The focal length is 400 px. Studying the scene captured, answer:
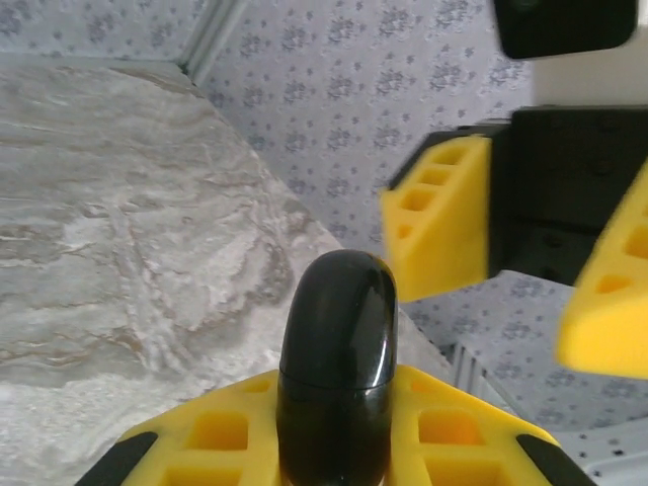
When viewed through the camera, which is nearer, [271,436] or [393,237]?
[271,436]

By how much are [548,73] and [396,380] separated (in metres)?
0.13

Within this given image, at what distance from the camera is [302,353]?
65mm

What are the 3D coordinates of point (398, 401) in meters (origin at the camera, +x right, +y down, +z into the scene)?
(0.013, 0.029, 0.073)

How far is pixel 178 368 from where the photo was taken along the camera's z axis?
1.218 ft

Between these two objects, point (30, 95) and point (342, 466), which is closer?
point (342, 466)

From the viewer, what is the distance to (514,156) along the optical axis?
15.4 centimetres

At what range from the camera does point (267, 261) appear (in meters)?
0.54

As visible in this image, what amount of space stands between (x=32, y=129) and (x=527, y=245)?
496 mm

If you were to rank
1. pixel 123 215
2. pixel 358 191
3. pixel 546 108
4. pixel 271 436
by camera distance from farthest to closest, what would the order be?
pixel 358 191
pixel 123 215
pixel 546 108
pixel 271 436

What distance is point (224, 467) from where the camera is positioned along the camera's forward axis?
0.06 meters

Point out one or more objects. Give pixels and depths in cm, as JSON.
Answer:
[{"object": "charging case", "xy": [336, 375], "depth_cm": 6.2}]

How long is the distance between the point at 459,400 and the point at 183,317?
37.9cm

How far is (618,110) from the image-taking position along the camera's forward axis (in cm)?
12.4

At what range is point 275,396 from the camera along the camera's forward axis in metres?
0.07

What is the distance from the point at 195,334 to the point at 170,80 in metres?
0.46

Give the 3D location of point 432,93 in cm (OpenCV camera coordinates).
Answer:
(16.3, -23.6, 62.3)

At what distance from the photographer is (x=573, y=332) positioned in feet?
0.27
